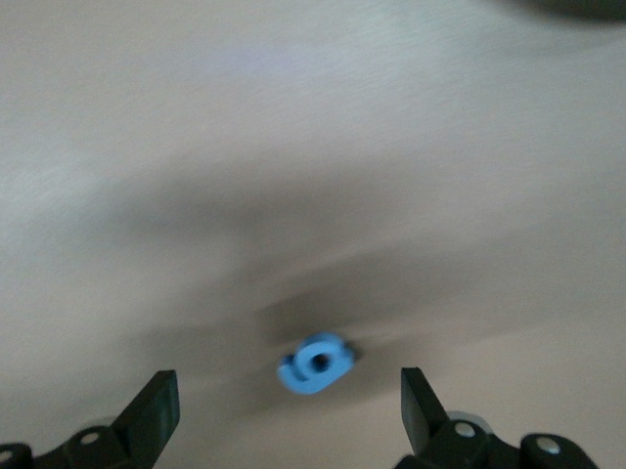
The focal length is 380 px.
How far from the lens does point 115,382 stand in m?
0.194

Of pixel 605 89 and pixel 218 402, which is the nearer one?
pixel 605 89

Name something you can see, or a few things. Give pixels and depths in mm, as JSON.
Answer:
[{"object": "blue letter", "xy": [315, 362], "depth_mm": 185}]

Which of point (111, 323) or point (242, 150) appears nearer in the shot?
point (242, 150)

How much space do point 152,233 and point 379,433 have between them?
154mm

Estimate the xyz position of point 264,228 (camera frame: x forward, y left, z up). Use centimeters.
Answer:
(16.9, 2.2, 0.4)

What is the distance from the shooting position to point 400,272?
174 millimetres

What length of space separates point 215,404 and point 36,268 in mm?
109

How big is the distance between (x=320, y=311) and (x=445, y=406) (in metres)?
0.085

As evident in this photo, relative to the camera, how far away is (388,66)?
149 millimetres

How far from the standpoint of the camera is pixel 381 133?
0.157 m

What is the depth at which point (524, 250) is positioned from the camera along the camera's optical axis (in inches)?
6.68

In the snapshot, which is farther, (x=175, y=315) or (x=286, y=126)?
(x=175, y=315)

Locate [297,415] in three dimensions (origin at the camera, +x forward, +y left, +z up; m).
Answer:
(0.198, 0.009, -0.094)

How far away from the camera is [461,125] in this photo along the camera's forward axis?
15.5 centimetres

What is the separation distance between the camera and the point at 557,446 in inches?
3.67

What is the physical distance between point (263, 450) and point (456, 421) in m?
0.135

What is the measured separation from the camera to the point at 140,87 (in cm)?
15.3
